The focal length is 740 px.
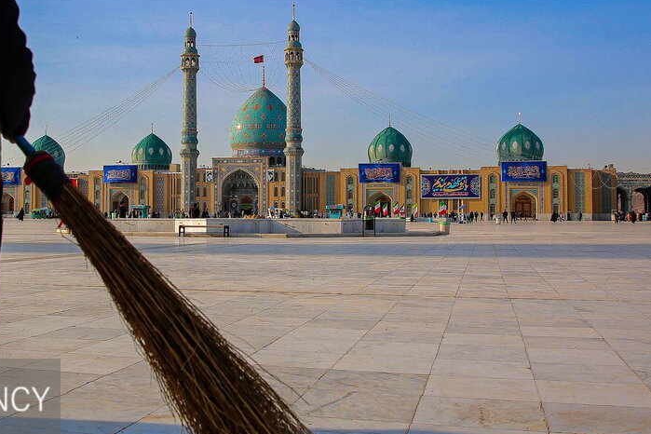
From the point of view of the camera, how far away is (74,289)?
692 centimetres

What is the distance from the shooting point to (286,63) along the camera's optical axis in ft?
166

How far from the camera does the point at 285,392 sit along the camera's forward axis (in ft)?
10.1

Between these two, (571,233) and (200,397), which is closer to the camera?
(200,397)

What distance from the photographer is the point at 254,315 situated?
5.35 metres

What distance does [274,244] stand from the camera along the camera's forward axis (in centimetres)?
1742

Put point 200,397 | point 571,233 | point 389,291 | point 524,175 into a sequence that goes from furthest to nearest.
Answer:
point 524,175 → point 571,233 → point 389,291 → point 200,397

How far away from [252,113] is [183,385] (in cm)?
5581

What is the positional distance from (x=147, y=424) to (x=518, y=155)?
5708 cm

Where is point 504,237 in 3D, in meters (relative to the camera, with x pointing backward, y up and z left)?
(-22.65, -0.60, -5.22)

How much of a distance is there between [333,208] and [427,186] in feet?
25.7

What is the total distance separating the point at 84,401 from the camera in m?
2.87

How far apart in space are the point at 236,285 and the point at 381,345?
11.4ft

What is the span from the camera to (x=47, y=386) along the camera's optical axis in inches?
122

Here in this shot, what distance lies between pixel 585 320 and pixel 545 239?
16074mm

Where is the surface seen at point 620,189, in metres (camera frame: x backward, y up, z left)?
(-66.71, 2.44, -25.08)

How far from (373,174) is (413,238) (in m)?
34.8

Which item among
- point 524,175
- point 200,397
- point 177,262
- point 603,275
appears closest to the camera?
point 200,397

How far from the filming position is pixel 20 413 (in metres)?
2.71

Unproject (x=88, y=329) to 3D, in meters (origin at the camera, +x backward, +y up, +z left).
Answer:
(-4.57, -0.71, 1.50)

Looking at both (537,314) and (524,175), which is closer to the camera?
(537,314)

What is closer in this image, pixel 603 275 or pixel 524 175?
pixel 603 275

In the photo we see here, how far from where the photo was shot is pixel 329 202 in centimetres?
5838
